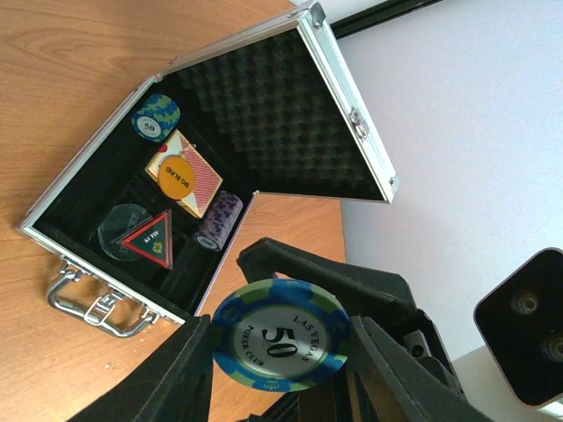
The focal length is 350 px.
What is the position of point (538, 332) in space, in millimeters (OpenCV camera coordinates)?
(89, 41, 116)

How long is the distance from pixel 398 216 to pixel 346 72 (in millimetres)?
572

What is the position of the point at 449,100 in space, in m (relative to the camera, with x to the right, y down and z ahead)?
(0.352, -0.230, 0.699)

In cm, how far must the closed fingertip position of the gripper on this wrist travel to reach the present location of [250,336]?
0.8

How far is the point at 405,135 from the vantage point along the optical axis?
761mm

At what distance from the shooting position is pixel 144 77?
0.40 meters

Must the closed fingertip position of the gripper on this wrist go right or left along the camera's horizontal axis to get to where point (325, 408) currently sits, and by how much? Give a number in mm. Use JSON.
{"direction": "right", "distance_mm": 19}

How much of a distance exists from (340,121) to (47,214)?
0.874 feet

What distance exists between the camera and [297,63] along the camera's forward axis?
28.0cm

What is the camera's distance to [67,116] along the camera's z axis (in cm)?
33.1

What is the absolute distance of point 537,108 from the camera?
0.62m

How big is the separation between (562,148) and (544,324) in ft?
2.16

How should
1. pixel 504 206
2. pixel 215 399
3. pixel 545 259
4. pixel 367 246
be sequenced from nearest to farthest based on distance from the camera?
pixel 215 399
pixel 545 259
pixel 504 206
pixel 367 246

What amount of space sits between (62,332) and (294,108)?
1.001 feet

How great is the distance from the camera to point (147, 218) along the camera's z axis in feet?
1.24

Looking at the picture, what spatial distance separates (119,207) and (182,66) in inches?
6.18

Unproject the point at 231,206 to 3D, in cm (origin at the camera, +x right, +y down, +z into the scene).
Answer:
(-6.0, -0.9, 44.7)

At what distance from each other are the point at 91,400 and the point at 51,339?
7.7cm

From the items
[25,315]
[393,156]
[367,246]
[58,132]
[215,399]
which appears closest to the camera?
[215,399]

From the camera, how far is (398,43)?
74.5cm

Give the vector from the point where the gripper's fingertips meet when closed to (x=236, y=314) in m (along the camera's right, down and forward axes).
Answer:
(-0.012, -0.007, -0.002)

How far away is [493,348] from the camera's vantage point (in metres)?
0.13

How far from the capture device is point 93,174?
331 mm

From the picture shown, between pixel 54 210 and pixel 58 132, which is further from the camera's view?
pixel 58 132

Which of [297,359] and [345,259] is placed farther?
[345,259]

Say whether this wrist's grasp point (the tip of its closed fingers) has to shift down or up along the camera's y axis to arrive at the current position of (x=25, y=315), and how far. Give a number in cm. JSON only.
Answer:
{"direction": "down", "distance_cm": 5.5}

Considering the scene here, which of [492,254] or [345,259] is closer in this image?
[492,254]
